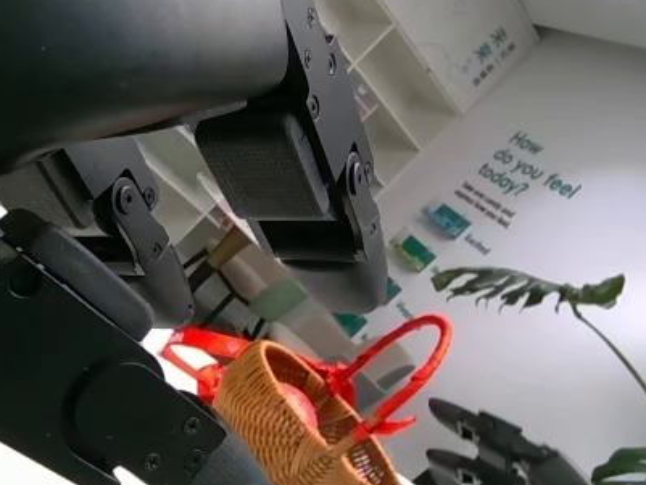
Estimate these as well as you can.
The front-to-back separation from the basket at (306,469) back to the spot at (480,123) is 12 ft.
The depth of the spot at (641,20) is 11 ft.
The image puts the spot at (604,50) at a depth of 12 ft.
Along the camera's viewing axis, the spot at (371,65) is 13 ft out.
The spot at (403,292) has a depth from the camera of 12 ft.
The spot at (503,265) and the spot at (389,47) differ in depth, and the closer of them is the spot at (503,265).
